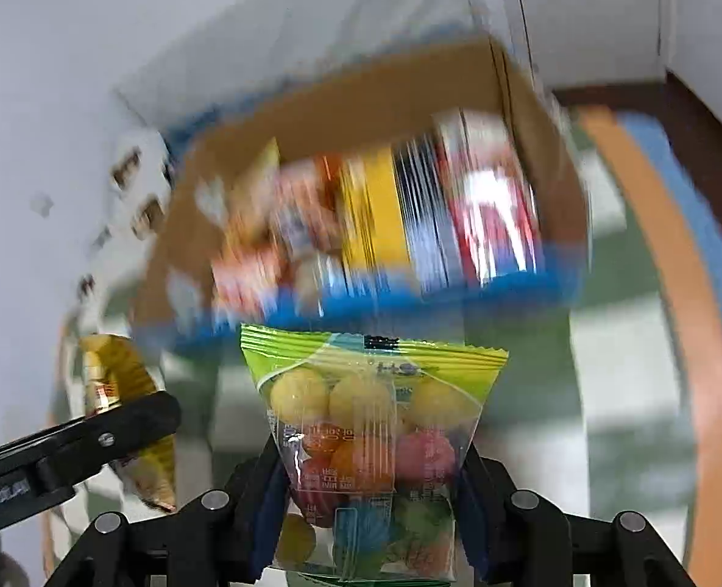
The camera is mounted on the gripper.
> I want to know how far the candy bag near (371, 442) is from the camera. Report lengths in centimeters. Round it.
9 centimeters
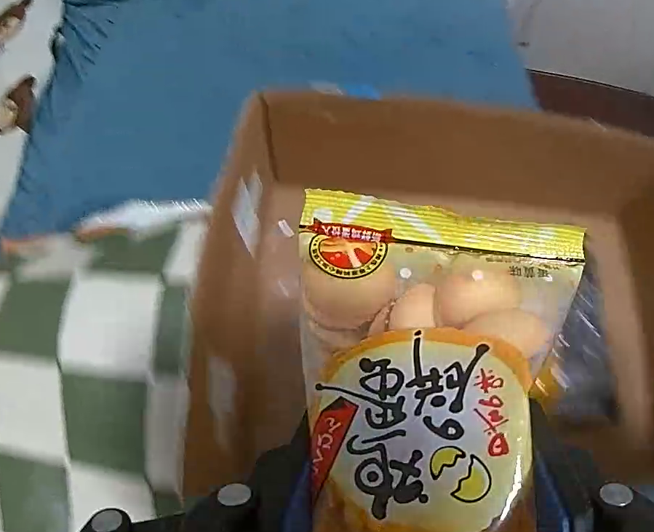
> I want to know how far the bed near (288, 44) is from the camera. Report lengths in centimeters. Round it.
89 centimeters
